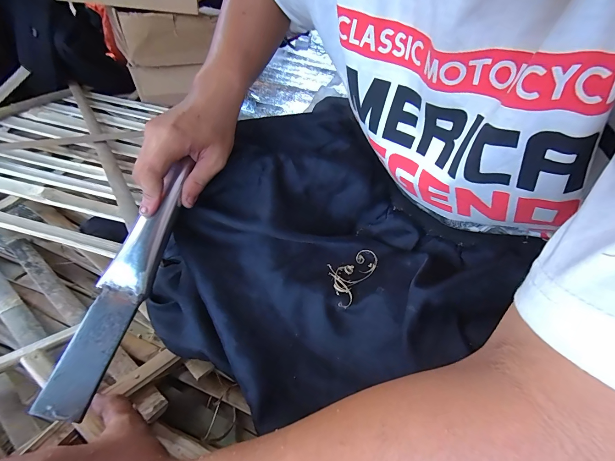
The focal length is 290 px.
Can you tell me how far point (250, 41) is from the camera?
1.077 ft

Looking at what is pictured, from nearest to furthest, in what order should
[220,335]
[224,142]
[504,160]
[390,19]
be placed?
[504,160] < [390,19] < [220,335] < [224,142]

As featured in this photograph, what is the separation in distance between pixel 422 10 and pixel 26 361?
413 mm

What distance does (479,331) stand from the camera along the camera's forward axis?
227 millimetres

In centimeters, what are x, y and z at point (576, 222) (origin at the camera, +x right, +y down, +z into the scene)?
(10.9, -0.3, 12.0)

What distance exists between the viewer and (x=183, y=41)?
0.683m

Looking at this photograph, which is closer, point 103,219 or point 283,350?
point 283,350

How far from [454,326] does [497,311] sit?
3.4cm

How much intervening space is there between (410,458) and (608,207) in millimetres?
119

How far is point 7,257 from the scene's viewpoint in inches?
15.84

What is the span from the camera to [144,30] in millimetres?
634

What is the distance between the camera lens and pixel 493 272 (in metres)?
0.247

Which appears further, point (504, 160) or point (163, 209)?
point (163, 209)

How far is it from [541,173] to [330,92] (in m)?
0.924

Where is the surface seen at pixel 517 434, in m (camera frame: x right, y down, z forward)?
(0.070, 0.068, 0.098)

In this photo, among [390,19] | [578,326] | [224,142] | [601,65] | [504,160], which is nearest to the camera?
[578,326]

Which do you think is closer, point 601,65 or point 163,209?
point 601,65

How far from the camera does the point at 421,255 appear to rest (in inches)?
11.48

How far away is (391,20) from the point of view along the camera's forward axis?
0.219 meters

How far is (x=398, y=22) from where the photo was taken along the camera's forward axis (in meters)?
0.217

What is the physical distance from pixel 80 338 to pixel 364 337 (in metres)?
0.239

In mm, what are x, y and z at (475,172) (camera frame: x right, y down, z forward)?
(117, -40, 205)

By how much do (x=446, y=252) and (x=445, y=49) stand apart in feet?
0.630
